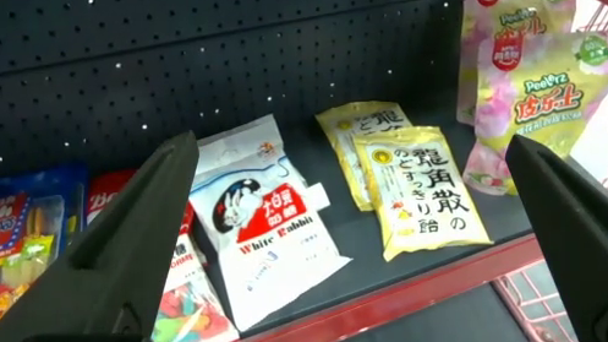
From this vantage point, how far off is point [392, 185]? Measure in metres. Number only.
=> 0.491
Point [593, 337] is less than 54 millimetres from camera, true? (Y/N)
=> N.
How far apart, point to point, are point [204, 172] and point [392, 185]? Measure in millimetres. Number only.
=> 226
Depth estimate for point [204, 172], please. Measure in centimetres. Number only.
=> 48.4
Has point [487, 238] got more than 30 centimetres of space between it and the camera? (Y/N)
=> Y.
